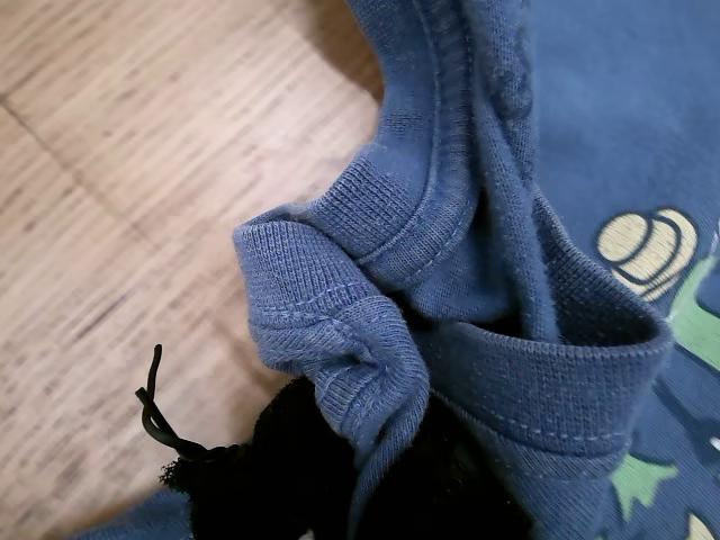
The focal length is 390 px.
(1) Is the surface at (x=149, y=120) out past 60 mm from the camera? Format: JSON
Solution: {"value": true}
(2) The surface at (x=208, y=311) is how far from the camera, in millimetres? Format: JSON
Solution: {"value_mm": 110}
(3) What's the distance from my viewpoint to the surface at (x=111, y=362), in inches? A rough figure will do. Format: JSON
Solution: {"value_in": 4}
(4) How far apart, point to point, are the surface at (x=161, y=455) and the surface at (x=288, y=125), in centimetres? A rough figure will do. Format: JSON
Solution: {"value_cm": 10}
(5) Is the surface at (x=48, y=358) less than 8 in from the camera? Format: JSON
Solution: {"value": true}
